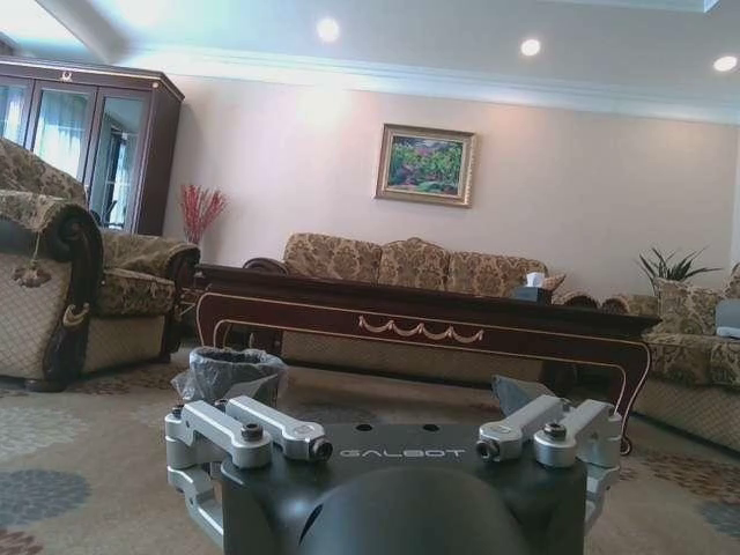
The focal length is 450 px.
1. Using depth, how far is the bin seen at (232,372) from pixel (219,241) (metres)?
3.03 meters
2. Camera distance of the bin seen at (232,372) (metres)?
1.01 meters
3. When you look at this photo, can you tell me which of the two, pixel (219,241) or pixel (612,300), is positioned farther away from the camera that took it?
Pixel (219,241)
